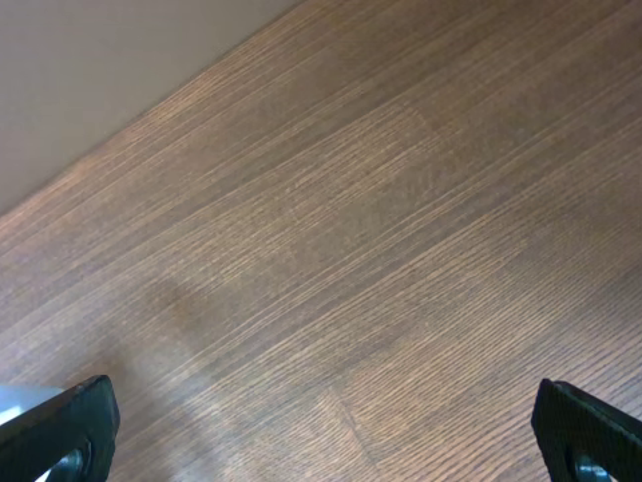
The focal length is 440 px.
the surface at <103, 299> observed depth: 35.1 cm
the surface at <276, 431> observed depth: 29.4 cm
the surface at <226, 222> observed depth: 34.8 cm
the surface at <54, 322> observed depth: 35.3 cm
